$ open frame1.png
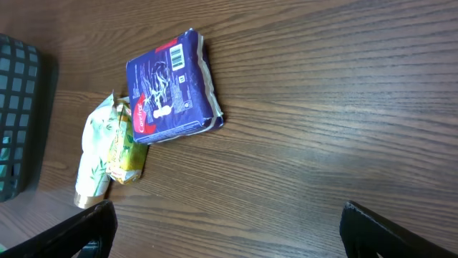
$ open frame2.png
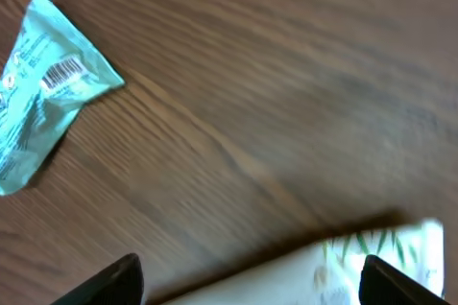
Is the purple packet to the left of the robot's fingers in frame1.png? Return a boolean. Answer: True
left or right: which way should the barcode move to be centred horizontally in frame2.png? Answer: Right
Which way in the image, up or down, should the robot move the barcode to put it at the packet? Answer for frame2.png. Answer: Down
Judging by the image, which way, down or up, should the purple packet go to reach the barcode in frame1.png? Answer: Up
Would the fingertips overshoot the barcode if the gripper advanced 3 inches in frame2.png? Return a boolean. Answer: False
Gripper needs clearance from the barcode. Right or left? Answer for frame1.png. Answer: Right
